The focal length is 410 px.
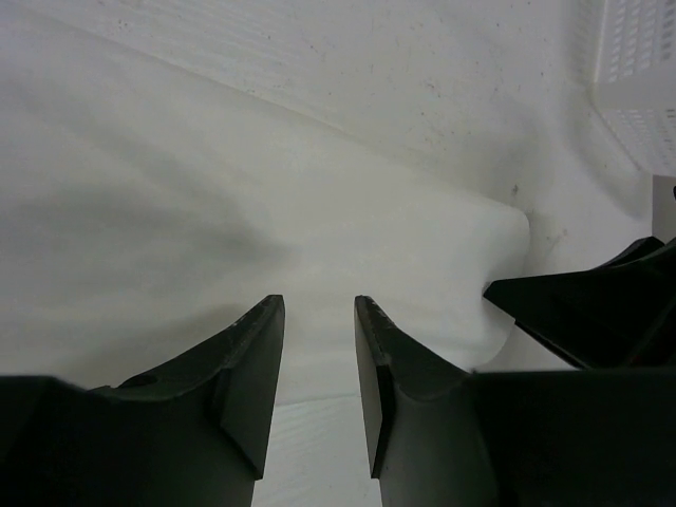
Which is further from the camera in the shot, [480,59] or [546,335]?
[480,59]

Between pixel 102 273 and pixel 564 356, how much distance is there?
265mm

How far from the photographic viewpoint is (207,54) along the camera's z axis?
0.160m

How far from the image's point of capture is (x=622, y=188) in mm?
470

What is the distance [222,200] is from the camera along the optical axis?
16.6 cm

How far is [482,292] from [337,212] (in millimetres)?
116

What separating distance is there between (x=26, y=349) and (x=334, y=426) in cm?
13.8

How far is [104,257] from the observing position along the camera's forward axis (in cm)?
14.0

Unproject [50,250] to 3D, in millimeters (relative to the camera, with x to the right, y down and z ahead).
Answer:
(-89, -3, 130)

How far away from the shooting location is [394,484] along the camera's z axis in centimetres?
7.4

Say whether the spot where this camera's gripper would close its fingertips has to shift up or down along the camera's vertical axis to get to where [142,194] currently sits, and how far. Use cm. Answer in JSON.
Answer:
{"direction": "up", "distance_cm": 4.0}

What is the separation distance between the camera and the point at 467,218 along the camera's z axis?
247 millimetres

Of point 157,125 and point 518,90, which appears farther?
point 518,90

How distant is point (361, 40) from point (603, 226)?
36.3cm

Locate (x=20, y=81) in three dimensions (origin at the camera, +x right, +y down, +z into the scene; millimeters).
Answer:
(-94, -54, 124)

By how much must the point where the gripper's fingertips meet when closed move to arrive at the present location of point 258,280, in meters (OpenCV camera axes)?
(-0.026, -0.008, 0.028)

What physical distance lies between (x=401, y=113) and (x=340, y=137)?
5.0 centimetres

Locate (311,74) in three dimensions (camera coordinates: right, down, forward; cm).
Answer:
(-0.9, -8.7, 19.2)

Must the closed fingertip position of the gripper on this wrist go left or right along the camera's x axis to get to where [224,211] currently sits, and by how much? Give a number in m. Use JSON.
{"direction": "left", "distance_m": 0.038}

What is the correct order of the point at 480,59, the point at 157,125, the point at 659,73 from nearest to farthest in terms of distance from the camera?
the point at 157,125, the point at 480,59, the point at 659,73

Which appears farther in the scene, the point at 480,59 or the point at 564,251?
the point at 564,251

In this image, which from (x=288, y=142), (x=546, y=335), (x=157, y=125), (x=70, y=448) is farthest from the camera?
(x=546, y=335)

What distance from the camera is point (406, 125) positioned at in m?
0.235

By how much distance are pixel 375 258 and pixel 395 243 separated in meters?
0.016

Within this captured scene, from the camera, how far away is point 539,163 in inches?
13.31

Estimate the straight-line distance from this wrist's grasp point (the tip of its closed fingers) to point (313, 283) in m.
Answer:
0.046

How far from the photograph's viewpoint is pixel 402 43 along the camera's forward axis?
0.757 feet
